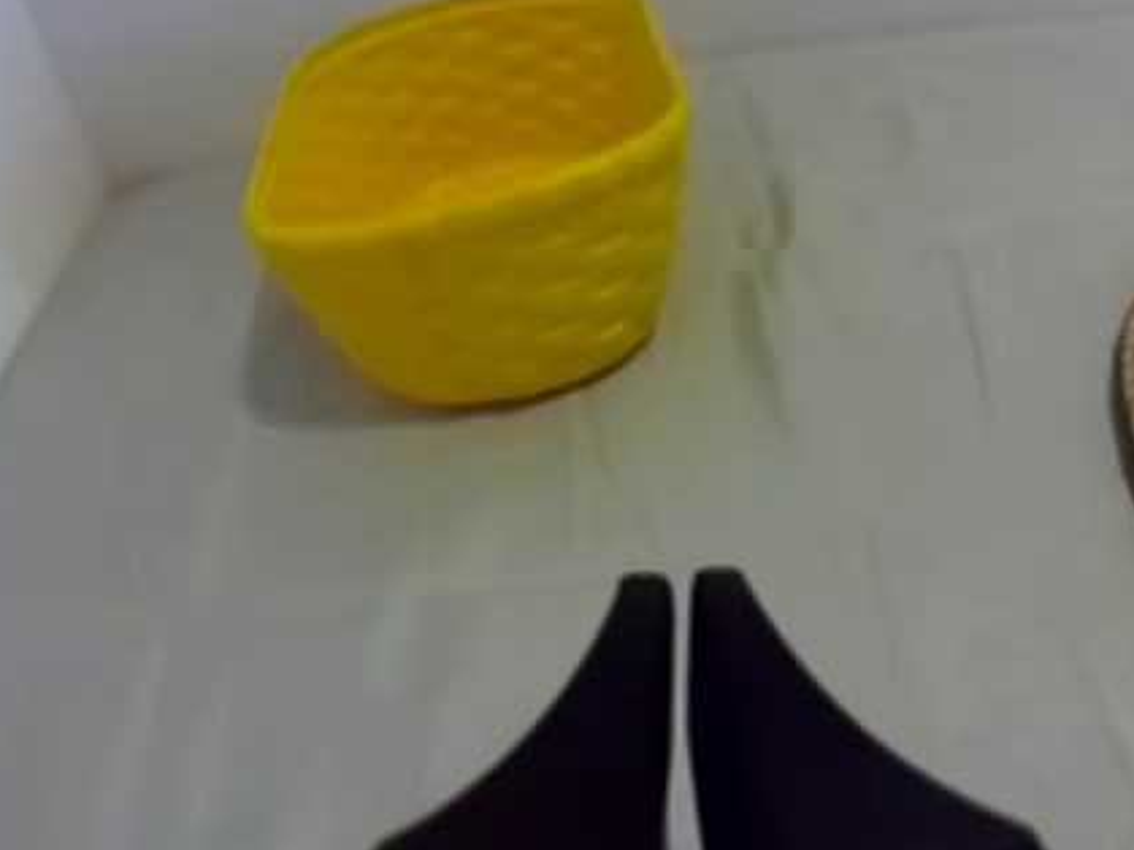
- Width across the yellow basket @ x=442, y=133, please. Give it in centimeters.
- about 17.5 cm
- How far off is the yellow basket @ x=442, y=133 from whoever took this picture (centimeters)?
- about 57.4 cm
